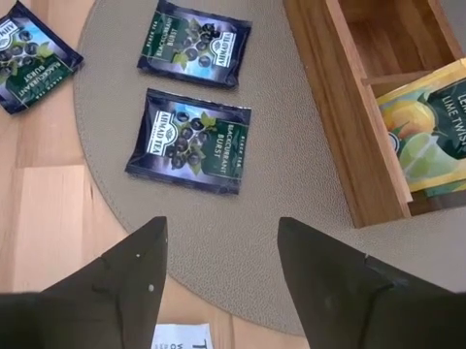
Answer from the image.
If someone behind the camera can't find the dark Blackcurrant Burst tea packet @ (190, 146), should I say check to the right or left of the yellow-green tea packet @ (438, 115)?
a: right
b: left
b
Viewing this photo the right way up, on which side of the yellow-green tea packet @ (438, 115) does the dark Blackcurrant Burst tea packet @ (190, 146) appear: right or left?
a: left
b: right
a
